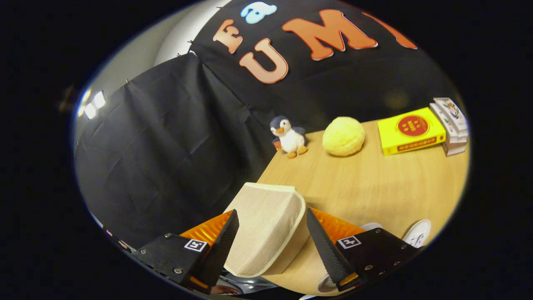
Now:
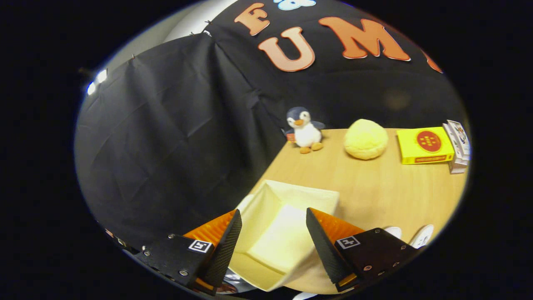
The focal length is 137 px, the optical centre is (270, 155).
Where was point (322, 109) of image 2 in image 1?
[307, 114]
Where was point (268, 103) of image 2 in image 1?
[259, 115]
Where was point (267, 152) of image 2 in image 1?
[265, 162]
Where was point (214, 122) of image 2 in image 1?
[212, 138]
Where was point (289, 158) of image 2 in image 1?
[278, 164]
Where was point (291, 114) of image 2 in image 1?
[273, 124]
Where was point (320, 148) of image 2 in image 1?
[305, 151]
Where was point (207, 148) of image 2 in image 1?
[209, 162]
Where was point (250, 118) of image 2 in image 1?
[245, 131]
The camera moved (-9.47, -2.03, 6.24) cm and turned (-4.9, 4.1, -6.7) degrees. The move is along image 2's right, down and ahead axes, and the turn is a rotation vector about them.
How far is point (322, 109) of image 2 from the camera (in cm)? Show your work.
Same point in image 1: (307, 114)
Lens distortion: too large to triangulate
Estimated depth ≈ 69.2 cm
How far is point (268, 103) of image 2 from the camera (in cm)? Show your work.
Same point in image 1: (259, 115)
Lens distortion: too large to triangulate
Estimated depth ≈ 88.6 cm
